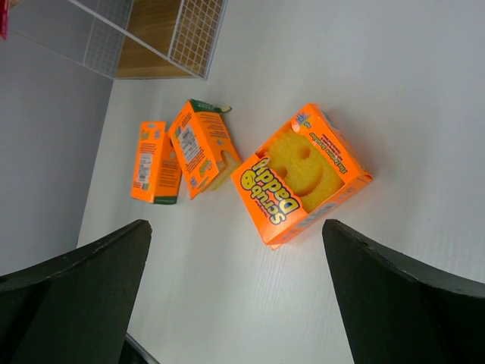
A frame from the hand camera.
how wide would u say the orange Scrub Daddy pack at (305, 171) is
Measure in millimeters. Roughly is fine.
135 millimeters.
Where along the depth axis is the orange Scrub Daddy pack at (305, 171), counting from the camera (millimeters)? Roughly is fine.
323 millimeters.
